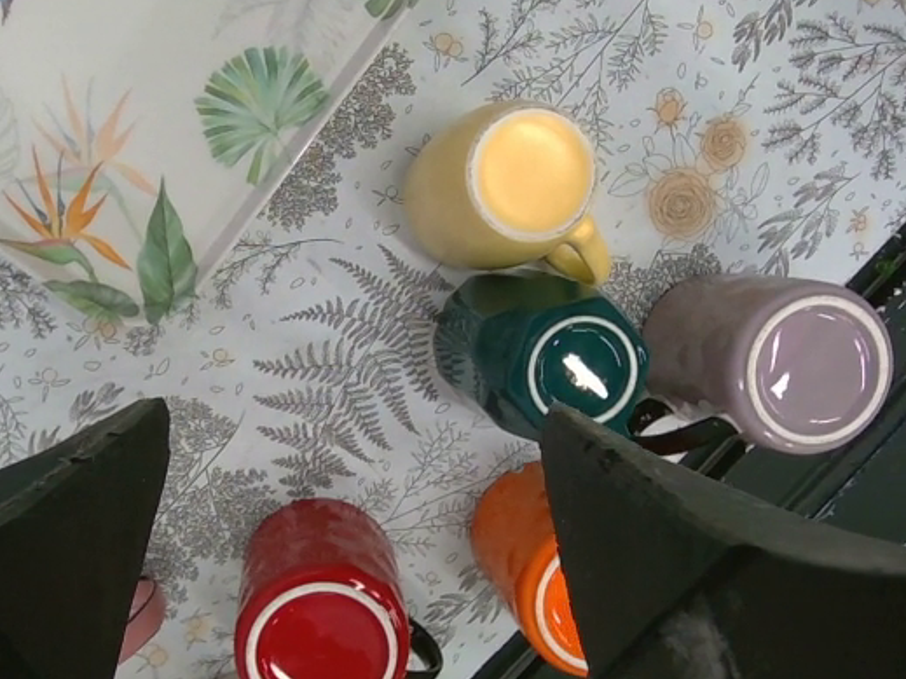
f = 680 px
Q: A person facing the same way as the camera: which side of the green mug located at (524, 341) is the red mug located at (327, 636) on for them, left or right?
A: Left
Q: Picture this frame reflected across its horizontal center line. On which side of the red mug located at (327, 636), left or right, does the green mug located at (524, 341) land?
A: Right
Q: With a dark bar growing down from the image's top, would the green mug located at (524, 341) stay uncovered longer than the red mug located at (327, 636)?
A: No
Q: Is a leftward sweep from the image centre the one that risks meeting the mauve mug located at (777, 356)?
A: No
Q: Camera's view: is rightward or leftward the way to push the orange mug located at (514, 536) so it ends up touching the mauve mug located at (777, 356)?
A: Rightward
